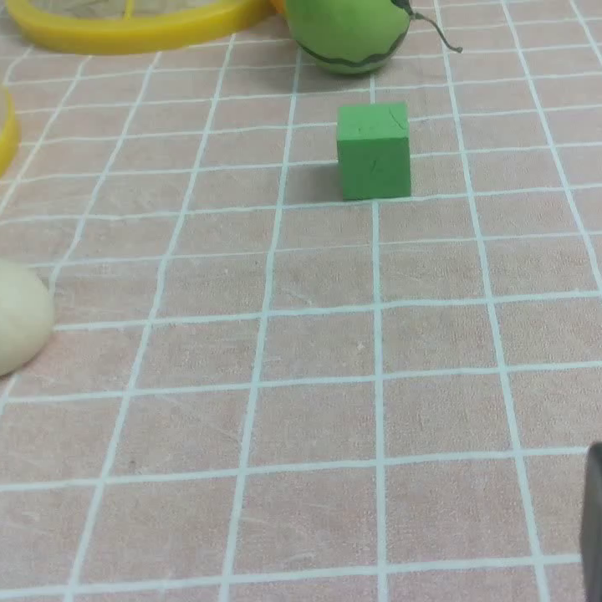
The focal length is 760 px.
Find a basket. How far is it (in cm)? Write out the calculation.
Pixel: (72, 26)
Endpoints: (20, 27), (249, 27)
Size in pixels = 249 - 20 = 229 px
True size ≈ 15.9 cm
Distance from the camera = focal length * true size / size in pixels = 760 * 15.9 / 229 = 52.8 cm
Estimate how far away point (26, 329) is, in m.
0.299
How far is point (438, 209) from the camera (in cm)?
37.1
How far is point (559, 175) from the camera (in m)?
0.386
